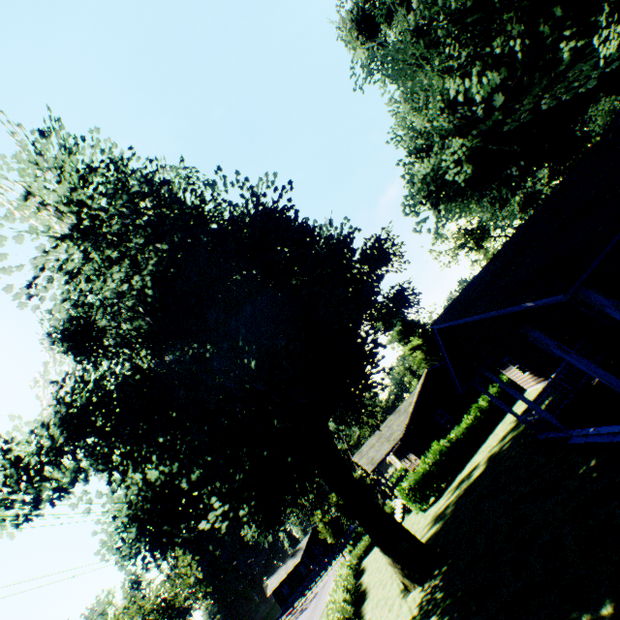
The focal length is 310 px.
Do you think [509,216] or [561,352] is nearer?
[561,352]

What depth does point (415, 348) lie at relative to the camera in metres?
44.8

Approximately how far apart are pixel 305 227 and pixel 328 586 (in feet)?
137

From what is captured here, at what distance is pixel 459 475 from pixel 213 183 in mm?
25297

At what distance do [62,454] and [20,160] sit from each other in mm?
8602

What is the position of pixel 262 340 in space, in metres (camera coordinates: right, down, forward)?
(-1.85, 1.18, 11.94)

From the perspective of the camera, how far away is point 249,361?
10586 mm

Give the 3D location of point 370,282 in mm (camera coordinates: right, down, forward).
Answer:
(4471, -2039, 22891)

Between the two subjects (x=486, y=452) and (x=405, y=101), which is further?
(x=486, y=452)

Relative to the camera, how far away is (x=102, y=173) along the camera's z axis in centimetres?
1256

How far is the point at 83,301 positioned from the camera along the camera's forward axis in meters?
9.13

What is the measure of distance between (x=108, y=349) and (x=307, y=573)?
7807 centimetres

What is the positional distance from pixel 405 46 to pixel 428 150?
34.1ft

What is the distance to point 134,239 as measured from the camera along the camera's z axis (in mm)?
9516

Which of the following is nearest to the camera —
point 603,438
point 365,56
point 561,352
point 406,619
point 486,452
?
point 561,352

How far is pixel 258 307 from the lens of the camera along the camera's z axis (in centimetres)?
1202

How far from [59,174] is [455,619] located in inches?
827

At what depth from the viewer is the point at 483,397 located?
25.3 m

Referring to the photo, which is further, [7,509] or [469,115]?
[469,115]

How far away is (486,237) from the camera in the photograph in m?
46.2

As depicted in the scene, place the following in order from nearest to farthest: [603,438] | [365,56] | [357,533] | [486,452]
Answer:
[603,438]
[486,452]
[365,56]
[357,533]

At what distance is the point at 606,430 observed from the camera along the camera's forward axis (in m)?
9.02

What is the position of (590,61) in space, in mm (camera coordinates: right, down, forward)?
(13860, -12280, 15320)
